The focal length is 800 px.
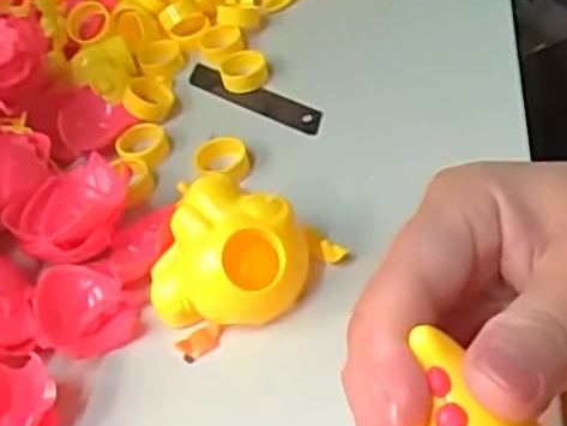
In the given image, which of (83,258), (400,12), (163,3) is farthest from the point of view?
(400,12)

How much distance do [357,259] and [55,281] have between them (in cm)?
12.8

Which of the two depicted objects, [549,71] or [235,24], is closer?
[235,24]

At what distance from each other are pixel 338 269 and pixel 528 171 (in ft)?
0.406

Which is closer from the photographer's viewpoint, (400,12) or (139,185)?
(139,185)

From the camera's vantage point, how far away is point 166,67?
457mm

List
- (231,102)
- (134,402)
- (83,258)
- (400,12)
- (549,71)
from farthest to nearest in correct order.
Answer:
(549,71)
(400,12)
(231,102)
(83,258)
(134,402)

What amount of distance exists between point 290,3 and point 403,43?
0.392 ft

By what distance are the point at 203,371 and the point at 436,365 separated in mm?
153

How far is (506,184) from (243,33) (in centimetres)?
28.0

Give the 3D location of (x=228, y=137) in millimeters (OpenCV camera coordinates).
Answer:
(-27, -38, 401)

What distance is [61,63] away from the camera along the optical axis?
464 millimetres

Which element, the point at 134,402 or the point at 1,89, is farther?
the point at 1,89

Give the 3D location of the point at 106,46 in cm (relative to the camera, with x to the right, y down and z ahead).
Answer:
(-10.1, -9.5, 46.0)

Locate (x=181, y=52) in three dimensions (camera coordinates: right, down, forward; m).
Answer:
(-0.059, -0.094, 0.469)

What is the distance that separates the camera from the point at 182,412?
1.010 ft

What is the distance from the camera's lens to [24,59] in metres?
0.395

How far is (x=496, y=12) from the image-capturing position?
24.08 inches

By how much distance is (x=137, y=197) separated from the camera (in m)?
0.386

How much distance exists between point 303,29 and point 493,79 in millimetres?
209

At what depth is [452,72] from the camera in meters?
0.625

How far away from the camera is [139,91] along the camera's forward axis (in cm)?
43.2

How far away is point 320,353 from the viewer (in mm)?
312
